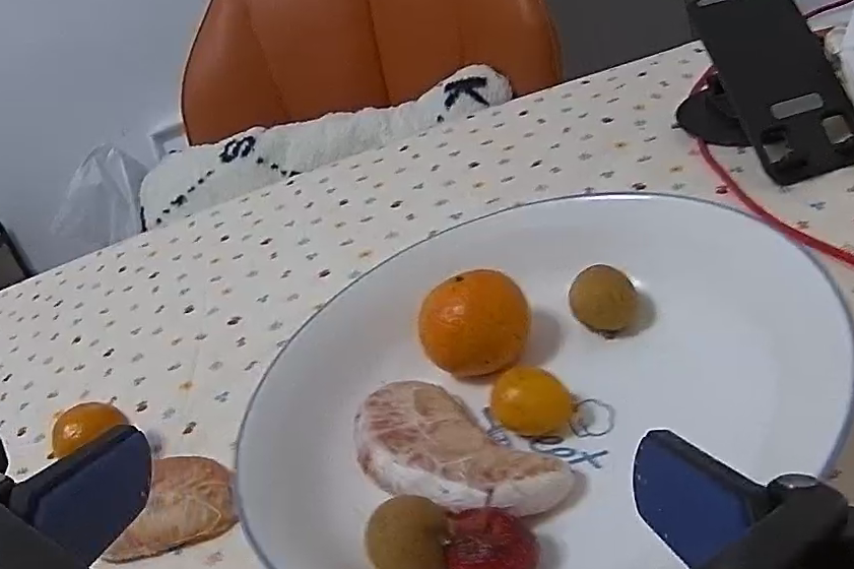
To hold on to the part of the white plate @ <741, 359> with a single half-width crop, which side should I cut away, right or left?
left
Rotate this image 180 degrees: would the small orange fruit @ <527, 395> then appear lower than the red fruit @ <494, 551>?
yes
